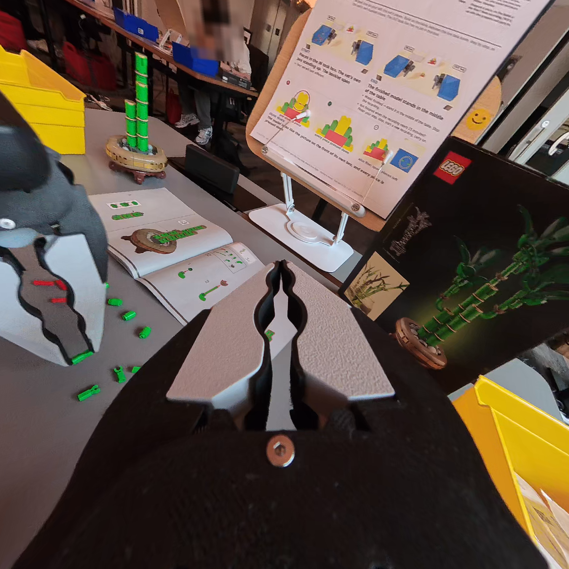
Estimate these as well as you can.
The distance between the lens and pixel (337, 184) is 38.4 cm.
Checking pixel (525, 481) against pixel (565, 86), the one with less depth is pixel (525, 481).
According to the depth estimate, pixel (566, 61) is 262.9 cm from the camera.
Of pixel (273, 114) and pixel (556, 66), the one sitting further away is pixel (556, 66).
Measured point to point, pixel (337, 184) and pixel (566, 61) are 440.7 cm apart.
